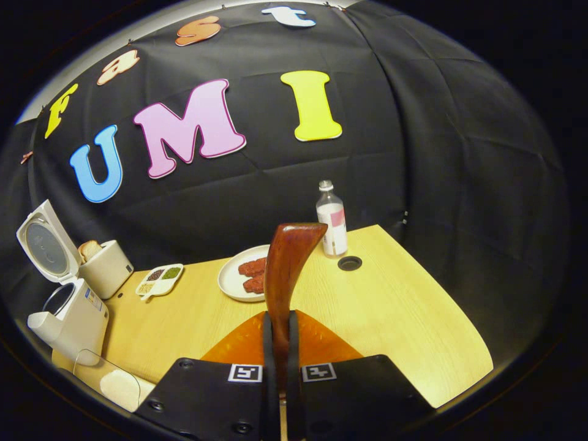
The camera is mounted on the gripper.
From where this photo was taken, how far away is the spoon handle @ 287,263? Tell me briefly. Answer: In this image, the depth of the spoon handle @ 287,263 is roughly 104 millimetres.
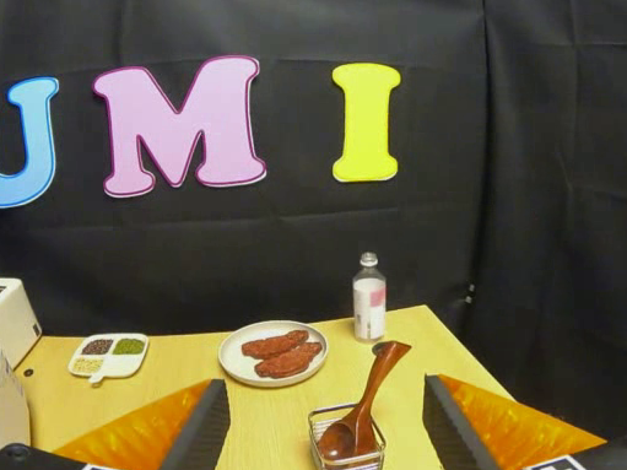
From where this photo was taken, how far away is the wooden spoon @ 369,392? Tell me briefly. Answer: In this image, the depth of the wooden spoon @ 369,392 is roughly 417 millimetres.
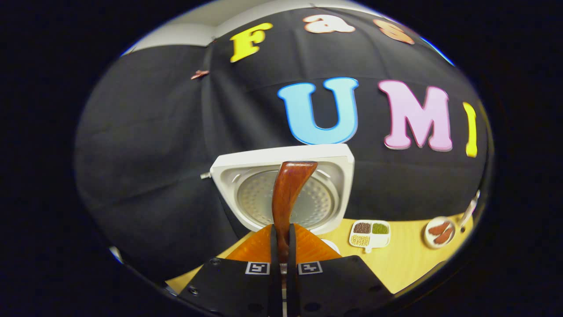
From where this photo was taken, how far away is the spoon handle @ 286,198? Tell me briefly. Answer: In this image, the depth of the spoon handle @ 286,198 is roughly 108 millimetres.
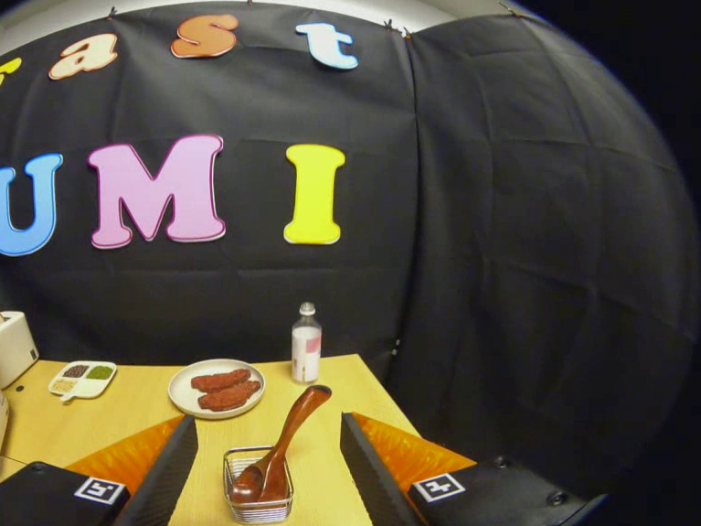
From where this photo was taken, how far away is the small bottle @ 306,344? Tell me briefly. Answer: In this image, the depth of the small bottle @ 306,344 is roughly 524 millimetres.
